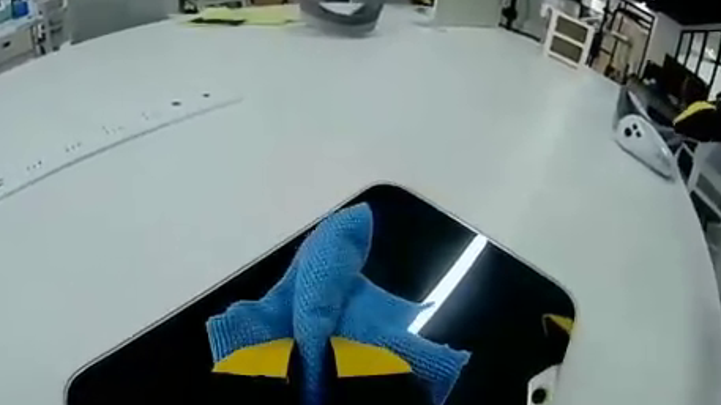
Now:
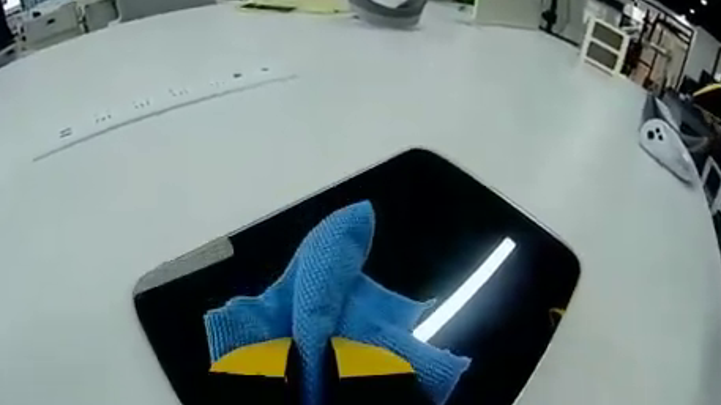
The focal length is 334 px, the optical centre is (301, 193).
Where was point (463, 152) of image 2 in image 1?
[432, 175]
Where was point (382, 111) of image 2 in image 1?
[339, 133]
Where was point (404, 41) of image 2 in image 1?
[361, 50]
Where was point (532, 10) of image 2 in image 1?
[492, 8]
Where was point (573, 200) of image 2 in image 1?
[555, 219]
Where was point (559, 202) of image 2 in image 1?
[541, 223]
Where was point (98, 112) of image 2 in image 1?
[36, 152]
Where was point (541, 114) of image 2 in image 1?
[512, 120]
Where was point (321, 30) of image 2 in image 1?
[272, 43]
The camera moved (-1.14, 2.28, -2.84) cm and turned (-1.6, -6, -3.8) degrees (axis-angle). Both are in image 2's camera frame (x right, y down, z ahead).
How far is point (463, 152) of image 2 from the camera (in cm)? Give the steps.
Match in image 1: (432, 175)
Lens distortion: too large to triangulate
Depth ≈ 25.8 cm
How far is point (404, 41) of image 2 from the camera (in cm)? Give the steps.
Match in image 1: (361, 50)
Lens distortion: too large to triangulate
Depth ≈ 52.4 cm
